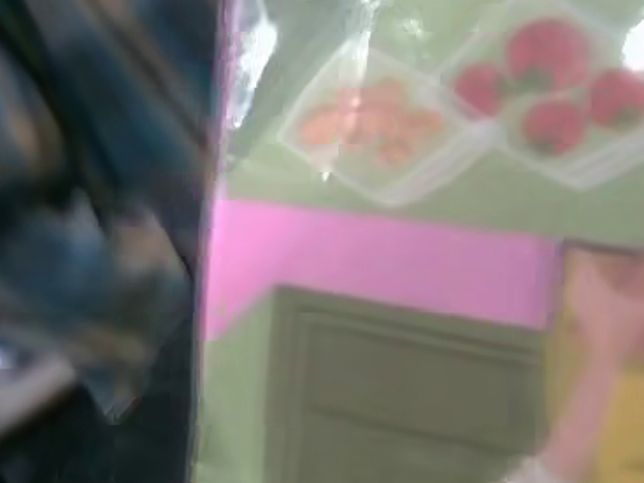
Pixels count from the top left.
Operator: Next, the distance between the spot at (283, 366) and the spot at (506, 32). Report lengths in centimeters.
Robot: Estimated: 3.9 cm.
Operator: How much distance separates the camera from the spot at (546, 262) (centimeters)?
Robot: It's about 6.4 cm away.
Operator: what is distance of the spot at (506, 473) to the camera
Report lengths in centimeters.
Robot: About 6.6 cm.
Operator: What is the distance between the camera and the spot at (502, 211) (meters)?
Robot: It's about 0.065 m away.
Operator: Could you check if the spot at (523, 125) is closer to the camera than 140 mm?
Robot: yes
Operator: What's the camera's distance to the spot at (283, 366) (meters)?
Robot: Depth: 0.070 m.
